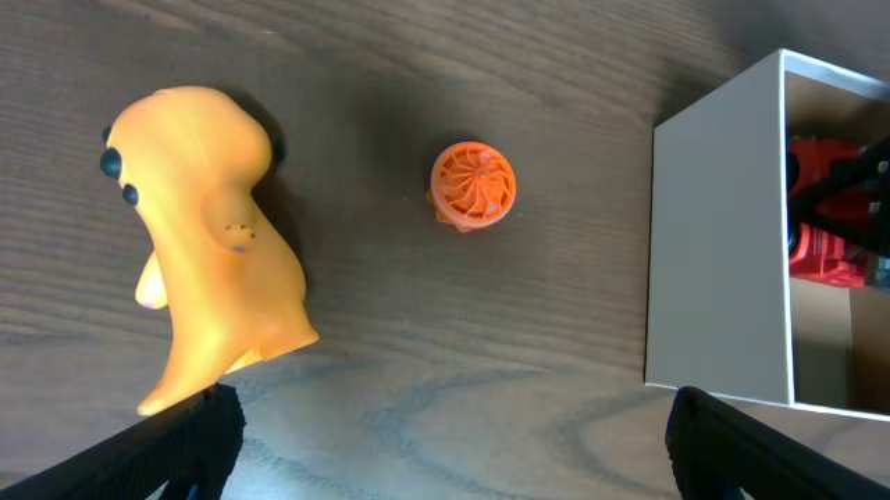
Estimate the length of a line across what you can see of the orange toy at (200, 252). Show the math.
Real size ≈ 12.8 cm
Opposite edges: (165, 91), (227, 372)
Size in the image = sqrt((227 - 165)^2 + (372 - 91)^2) = 288 px
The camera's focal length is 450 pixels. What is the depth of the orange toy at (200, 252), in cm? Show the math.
Depth = focal length * real size / size in the image = 450 * 12.8 / 288 = 20.0 cm
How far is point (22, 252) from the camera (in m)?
0.224
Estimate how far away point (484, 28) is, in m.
0.315
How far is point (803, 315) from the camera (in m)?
0.338
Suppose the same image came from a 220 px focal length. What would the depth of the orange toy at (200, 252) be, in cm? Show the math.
Depth = focal length * real size / size in the image = 220 * 12.8 / 288 = 9.8 cm
